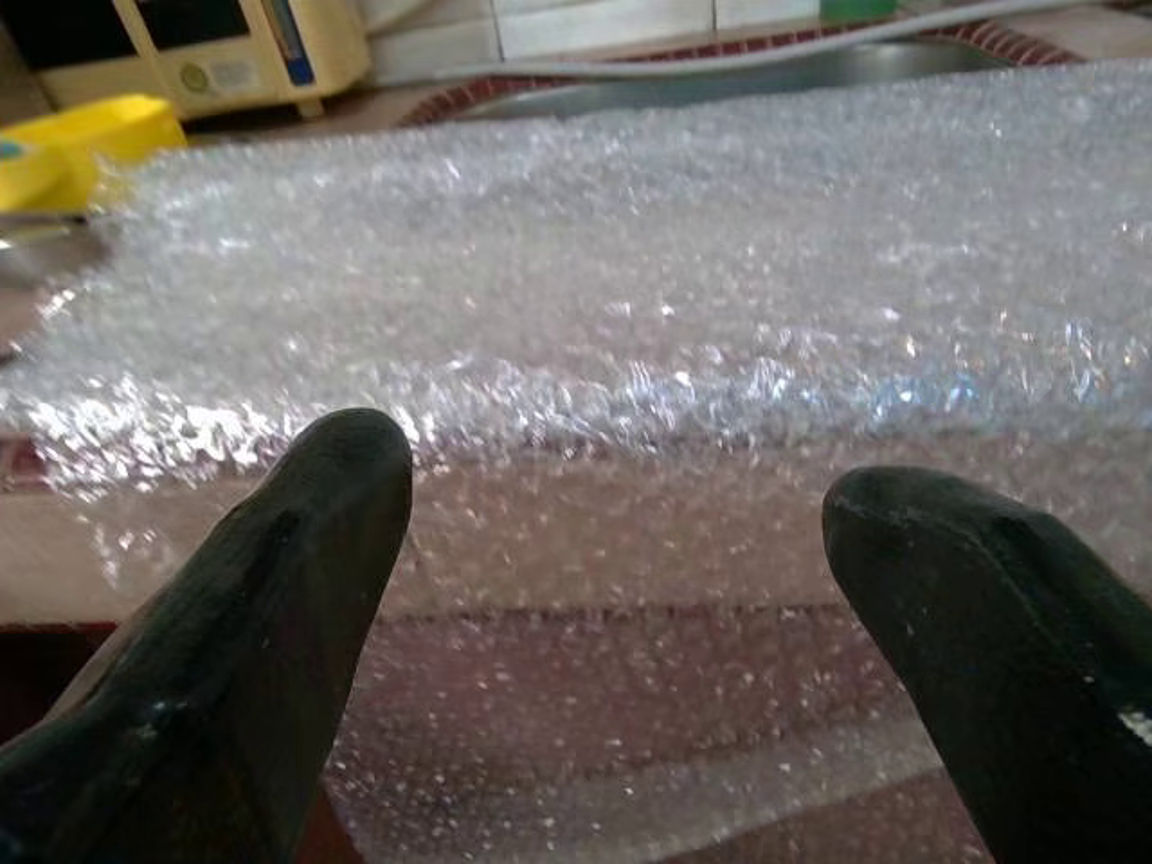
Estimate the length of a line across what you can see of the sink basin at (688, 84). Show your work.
Physical size ≈ 38.2 cm
Edges: (462, 111), (979, 51)
Apparent size = √((979 − 462)² + (111 − 51)²) = 520 px
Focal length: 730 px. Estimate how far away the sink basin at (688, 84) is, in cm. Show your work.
Depth = focal length × physical size ÷ apparent size = 730 × 38.2 ÷ 520 = 53.6 cm
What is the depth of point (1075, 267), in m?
0.17
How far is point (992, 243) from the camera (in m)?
0.19
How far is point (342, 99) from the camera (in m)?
0.61
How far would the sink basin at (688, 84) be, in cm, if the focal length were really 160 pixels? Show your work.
Depth = focal length × physical size ÷ apparent size = 160 × 38.2 ÷ 520 = 11.8 cm
